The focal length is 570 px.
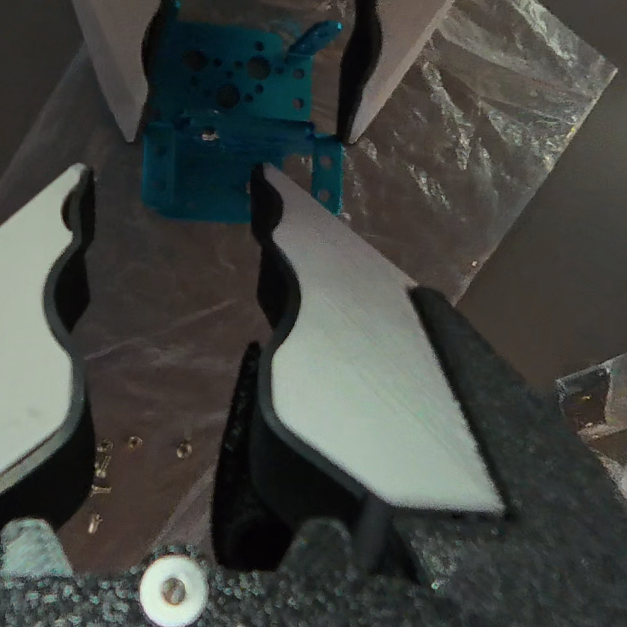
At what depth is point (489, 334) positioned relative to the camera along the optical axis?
266mm

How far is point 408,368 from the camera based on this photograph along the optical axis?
8.6cm

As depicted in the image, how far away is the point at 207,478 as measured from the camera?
23.6 cm

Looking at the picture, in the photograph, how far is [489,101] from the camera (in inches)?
8.82

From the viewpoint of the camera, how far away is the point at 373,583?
0.194 ft

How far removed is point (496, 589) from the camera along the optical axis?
65 millimetres

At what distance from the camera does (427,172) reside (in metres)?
0.225

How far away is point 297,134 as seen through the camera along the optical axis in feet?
0.538
